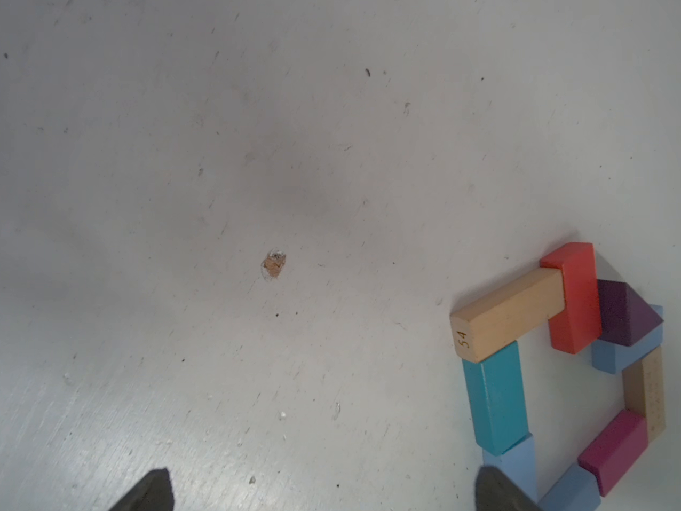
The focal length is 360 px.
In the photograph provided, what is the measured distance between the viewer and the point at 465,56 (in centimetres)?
20.3

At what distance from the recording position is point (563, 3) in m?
0.24

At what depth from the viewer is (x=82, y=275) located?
11.8cm

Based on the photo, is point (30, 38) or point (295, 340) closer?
point (30, 38)

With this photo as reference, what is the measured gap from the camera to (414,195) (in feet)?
0.64

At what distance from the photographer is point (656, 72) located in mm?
300

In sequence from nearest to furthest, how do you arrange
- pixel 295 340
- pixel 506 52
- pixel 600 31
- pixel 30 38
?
pixel 30 38, pixel 295 340, pixel 506 52, pixel 600 31

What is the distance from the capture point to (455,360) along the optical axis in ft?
0.72

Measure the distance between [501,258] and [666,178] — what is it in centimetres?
19.5

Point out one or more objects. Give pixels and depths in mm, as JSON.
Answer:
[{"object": "heart", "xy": [508, 314], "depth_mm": 217}]

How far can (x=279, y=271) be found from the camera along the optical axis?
15.8 centimetres

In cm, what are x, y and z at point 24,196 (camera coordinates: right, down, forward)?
(-10.6, -1.8, 10.8)

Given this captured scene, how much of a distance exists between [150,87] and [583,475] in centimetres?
35.9

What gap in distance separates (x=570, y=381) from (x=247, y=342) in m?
0.25

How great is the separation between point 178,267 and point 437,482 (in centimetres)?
19.5

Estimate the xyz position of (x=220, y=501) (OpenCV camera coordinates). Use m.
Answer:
(-0.055, 0.104, 0.153)

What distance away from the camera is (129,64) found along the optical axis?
4.77 inches

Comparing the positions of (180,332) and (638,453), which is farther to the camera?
(638,453)
